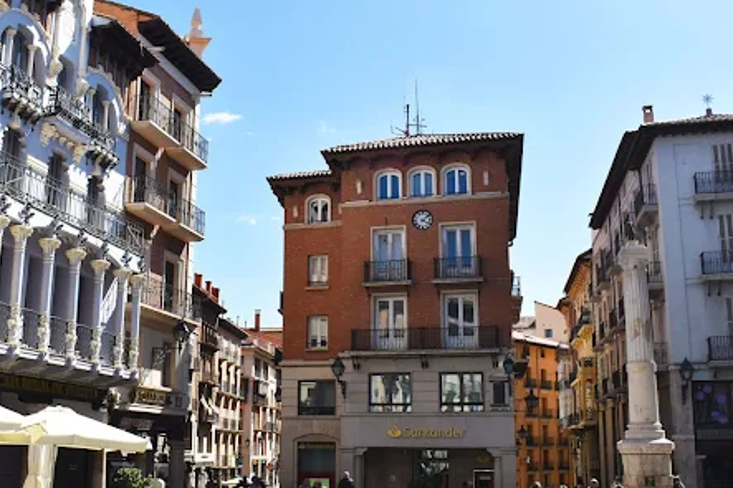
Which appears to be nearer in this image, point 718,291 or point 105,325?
point 105,325

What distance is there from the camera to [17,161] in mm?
25727

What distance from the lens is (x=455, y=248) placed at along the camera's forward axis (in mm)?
37903

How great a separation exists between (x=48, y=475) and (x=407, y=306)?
70.6ft

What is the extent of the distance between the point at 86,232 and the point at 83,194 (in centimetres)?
194

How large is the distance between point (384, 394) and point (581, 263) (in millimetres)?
29274

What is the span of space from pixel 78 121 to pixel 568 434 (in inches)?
2173

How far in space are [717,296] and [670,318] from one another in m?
2.02

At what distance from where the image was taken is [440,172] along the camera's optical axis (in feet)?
127

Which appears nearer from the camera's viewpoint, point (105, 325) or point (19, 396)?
point (19, 396)

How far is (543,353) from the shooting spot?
7852cm

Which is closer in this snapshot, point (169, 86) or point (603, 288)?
point (169, 86)

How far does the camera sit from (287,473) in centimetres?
3802

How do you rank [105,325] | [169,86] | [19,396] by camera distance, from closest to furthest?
[19,396] → [105,325] → [169,86]

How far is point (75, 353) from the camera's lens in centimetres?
2700

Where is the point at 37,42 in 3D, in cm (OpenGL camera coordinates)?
(-1001, 615, -2675)

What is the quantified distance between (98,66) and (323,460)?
1872 cm

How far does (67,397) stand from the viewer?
27454 millimetres

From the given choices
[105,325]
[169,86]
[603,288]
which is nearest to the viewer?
[105,325]

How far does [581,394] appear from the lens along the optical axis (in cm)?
6023

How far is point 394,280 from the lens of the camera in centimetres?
3758

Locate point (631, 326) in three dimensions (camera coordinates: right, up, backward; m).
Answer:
(5.83, -1.83, -20.23)

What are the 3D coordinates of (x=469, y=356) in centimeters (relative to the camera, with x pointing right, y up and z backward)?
(407, -448, -3603)
